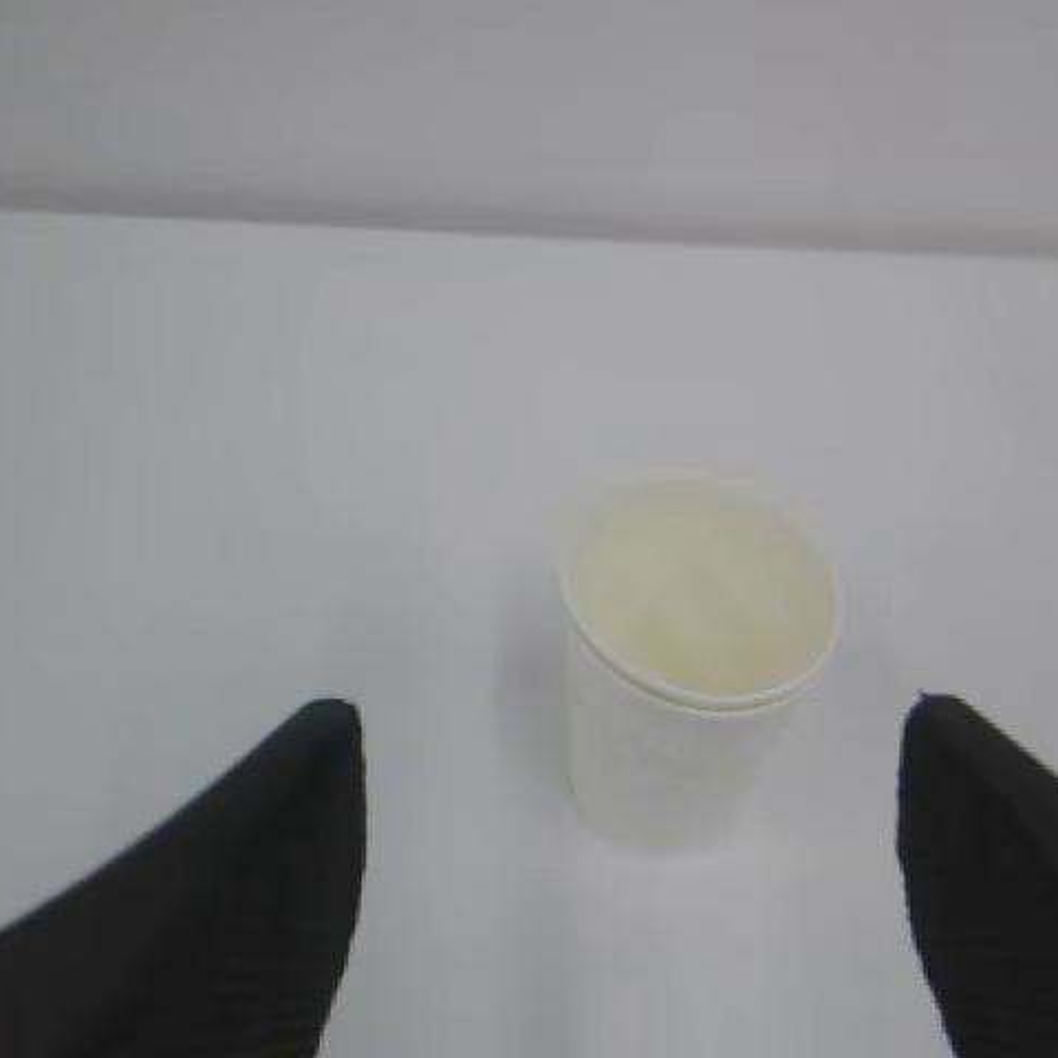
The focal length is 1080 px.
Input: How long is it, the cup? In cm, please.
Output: 10.2
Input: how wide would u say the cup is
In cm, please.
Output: 6.1
